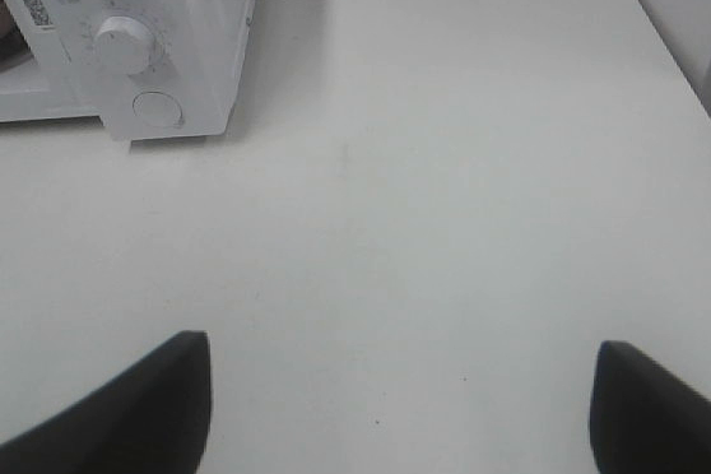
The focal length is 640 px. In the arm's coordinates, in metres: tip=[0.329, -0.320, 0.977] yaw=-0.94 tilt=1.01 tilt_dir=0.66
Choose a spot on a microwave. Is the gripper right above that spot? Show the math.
Microwave: pixel (125, 24)
Spot straight below the gripper: below the image
Error right in the image ≈ -0.191 m
Error up in the image ≈ 0.318 m
Image right, in the arm's axes = (cos(yaw), sin(yaw)) = (cos(-0.94), sin(-0.94)) = (0.590, -0.808)
Image up, in the arm's axes = (-sin(yaw), cos(yaw)) = (0.808, 0.590)
Move = error right × image right + error up × image up = -0.191 × (0.590, -0.808) + 0.318 × (0.808, 0.590) = (0.144, 0.342) m
Target = tip + move = (0.329, -0.320) + (0.144, 0.342) = (0.473, 0.022) m
Length of the move = √(0.144² + 0.342²) = 0.371 m
Lined up (within 0.02 m)? 0.371 ≥ 0.02, so no
